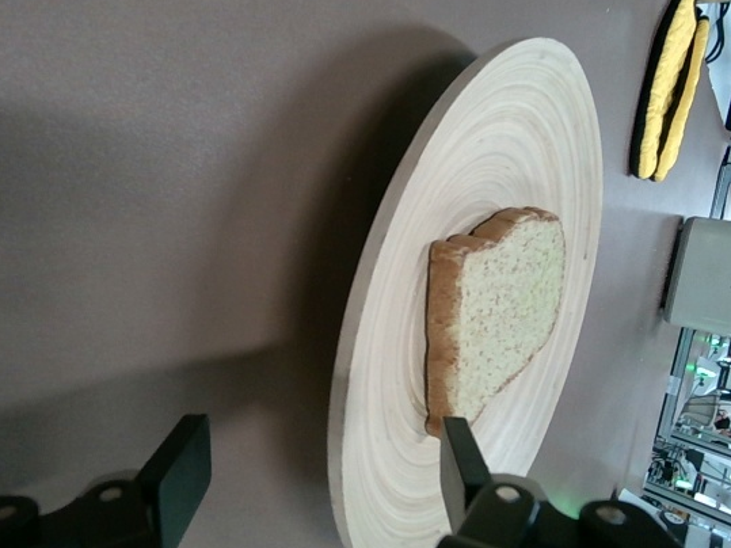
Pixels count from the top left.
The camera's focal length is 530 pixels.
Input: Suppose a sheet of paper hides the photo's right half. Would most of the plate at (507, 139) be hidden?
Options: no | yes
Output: yes
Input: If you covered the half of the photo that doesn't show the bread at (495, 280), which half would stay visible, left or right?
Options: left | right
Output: right
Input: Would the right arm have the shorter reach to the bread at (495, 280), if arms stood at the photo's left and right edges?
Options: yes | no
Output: yes
